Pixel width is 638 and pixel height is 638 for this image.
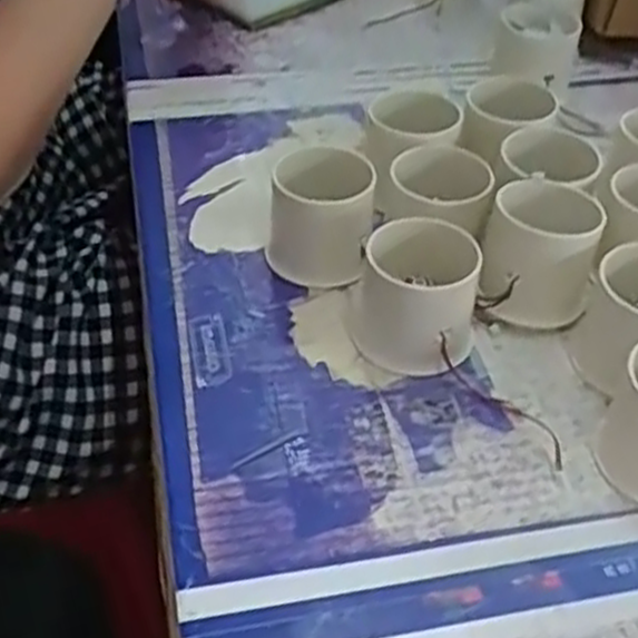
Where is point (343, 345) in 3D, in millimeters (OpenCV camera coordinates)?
(11, 12, 416)

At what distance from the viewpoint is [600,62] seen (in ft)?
2.039

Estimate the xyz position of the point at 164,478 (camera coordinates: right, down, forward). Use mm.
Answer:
(-63, 64, 360)

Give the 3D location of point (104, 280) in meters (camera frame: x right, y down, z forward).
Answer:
(-0.147, -0.027, 0.614)

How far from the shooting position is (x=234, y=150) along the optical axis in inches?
21.13

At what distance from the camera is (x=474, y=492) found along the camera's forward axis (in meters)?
0.361

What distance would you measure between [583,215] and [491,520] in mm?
170

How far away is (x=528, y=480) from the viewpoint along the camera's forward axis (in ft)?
1.199

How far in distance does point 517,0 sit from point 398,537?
38.8cm

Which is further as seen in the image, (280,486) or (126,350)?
(126,350)

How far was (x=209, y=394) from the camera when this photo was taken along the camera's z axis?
0.399m

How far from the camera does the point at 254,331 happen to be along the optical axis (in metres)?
0.426

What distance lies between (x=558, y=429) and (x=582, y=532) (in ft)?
0.179

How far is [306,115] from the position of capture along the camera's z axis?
0.566m

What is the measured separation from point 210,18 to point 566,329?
391mm

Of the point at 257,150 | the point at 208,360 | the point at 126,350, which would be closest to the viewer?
the point at 208,360

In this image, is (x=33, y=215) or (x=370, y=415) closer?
(x=370, y=415)

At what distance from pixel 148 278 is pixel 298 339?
0.299 ft

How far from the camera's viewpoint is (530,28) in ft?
1.918

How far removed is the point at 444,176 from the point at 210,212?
130 mm

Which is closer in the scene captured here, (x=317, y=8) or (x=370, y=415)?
(x=370, y=415)

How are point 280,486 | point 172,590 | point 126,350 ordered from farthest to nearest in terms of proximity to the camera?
1. point 126,350
2. point 280,486
3. point 172,590

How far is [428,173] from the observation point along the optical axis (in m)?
0.464
